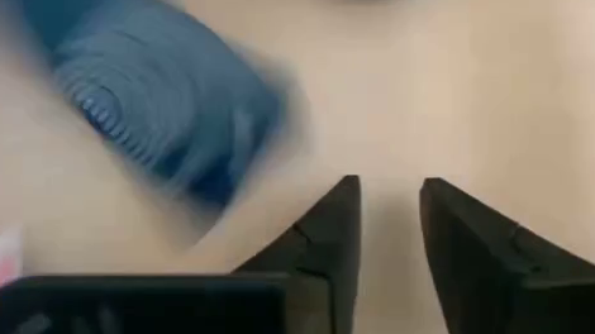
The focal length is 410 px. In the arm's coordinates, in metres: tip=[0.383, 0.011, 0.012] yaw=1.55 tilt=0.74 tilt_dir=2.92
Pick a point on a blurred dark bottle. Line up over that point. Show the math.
Blurred dark bottle: at (144, 108)
Where the gripper would land: (374, 202)
Error right in the picture ≈ -0.068 m
Error up in the picture ≈ 0.024 m
Picture right, in the arm's axes = (cos(yaw), sin(yaw)) = (cos(1.55), sin(1.55)) = (0.021, 1.000)
Picture up, in the arm's axes = (-sin(yaw), cos(yaw)) = (-1.000, 0.021)
Move = error right × picture right + error up × picture up = -0.068 × (0.021, 1.000) + 0.024 × (-1.000, 0.021) = (-0.025, -0.067) m
Target = tip + move = (0.383, 0.011) + (-0.025, -0.067) = (0.358, -0.056) m
Length of the move = √((-0.025)² + (-0.067)²) = 0.072 m
Lined up before moving (within 0.02 m)? 0.072 ≥ 0.02, so no
